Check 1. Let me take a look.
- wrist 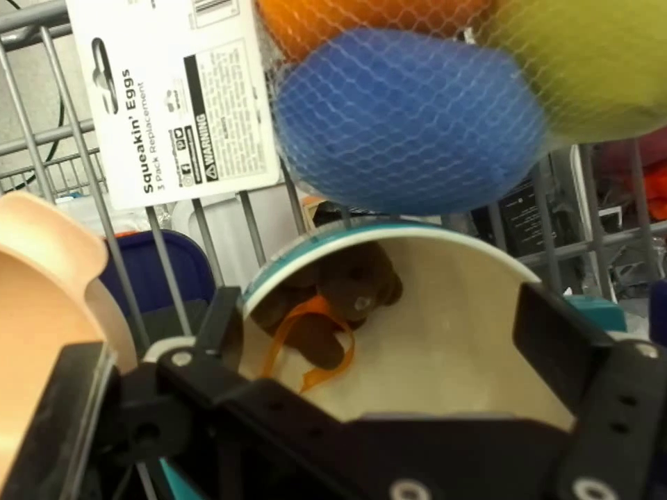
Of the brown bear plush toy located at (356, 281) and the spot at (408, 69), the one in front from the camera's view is the spot at (408, 69).
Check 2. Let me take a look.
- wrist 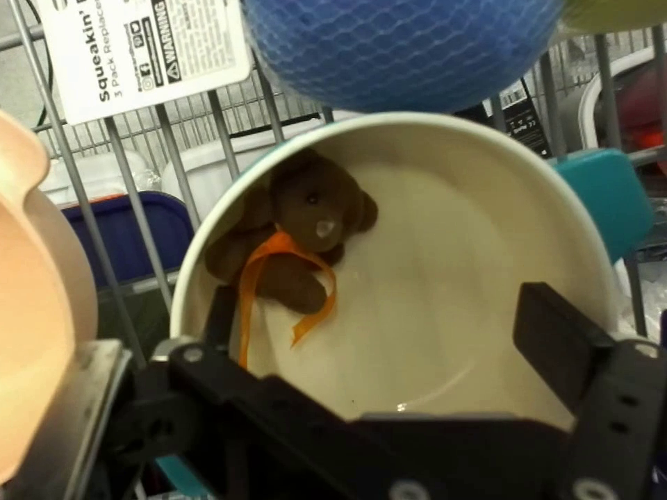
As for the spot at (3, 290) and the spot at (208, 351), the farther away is the spot at (3, 290).
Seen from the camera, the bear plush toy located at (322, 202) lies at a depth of 0.17m.
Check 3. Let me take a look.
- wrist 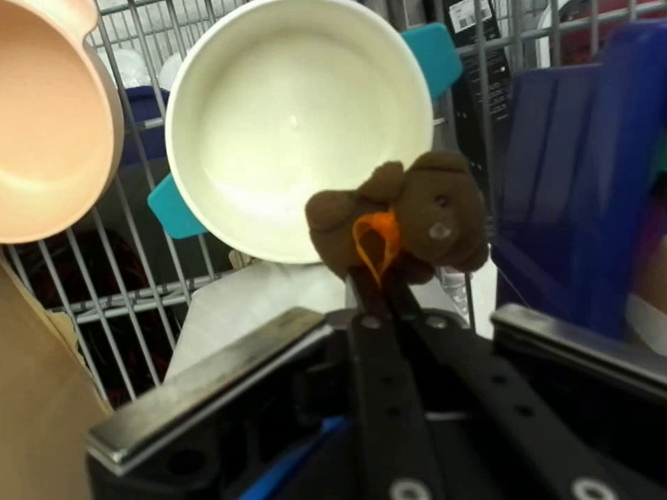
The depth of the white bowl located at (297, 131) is 0.30m.
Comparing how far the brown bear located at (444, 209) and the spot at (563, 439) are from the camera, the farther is the brown bear located at (444, 209).
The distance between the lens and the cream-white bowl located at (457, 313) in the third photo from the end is 0.21m.
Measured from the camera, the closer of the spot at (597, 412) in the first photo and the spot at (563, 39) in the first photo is the spot at (597, 412) in the first photo.
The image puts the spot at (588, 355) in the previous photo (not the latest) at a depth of 0.13m.
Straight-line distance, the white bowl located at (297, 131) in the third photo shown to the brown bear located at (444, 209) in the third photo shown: 0.16m.
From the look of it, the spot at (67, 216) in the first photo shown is 0.16m from the camera.
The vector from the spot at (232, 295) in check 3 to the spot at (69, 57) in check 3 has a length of 0.15m.
